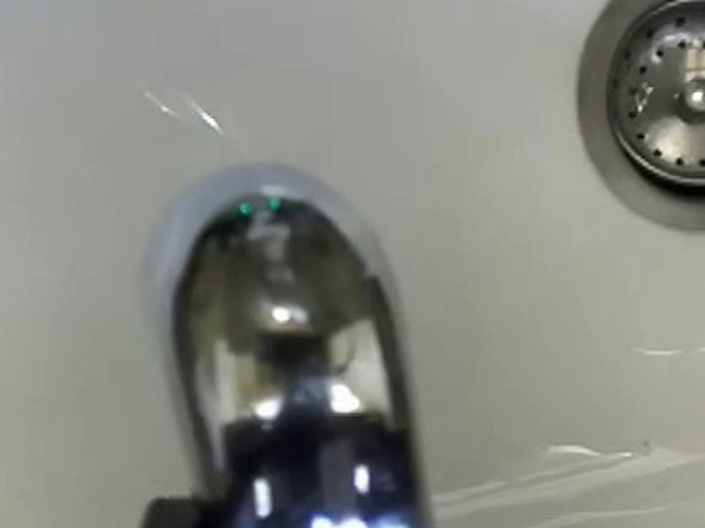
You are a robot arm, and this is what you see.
| the spot at pixel [98, 49] depth from viewpoint | 50cm. |
| the spot at pixel [135, 506] range from camera | 50cm. |
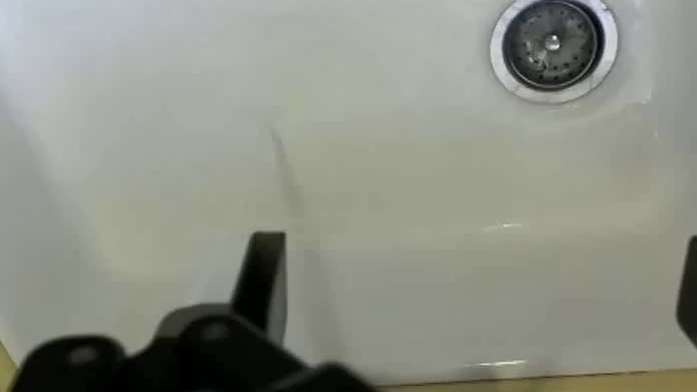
| the drain located at [551, 45] depth from viewpoint | 65cm. |
| the spot at pixel [364, 184] range from camera | 76cm. |
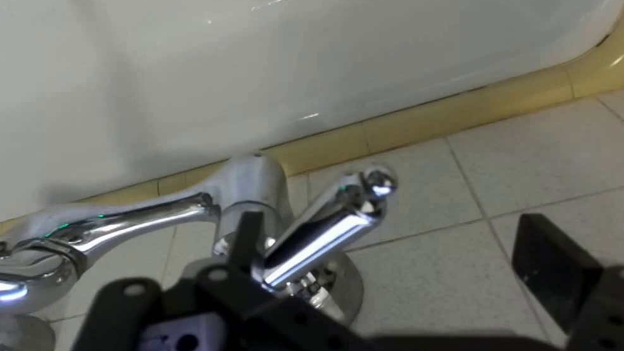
| the spot at pixel [28, 336] depth from viewpoint | 29cm. |
| the chrome faucet located at [147, 218] range from camera | 22cm. |
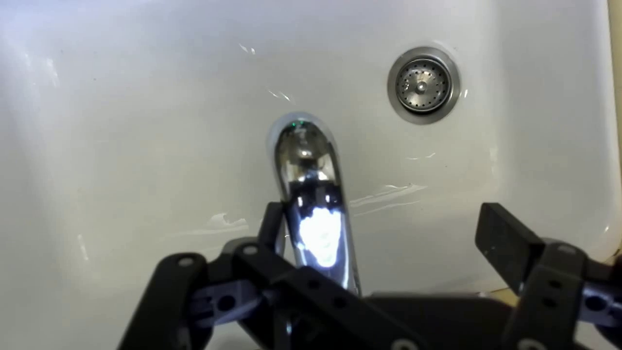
| the spot at pixel [107, 263] depth from viewpoint | 50cm. |
| the spot at pixel [379, 65] range from camera | 51cm. |
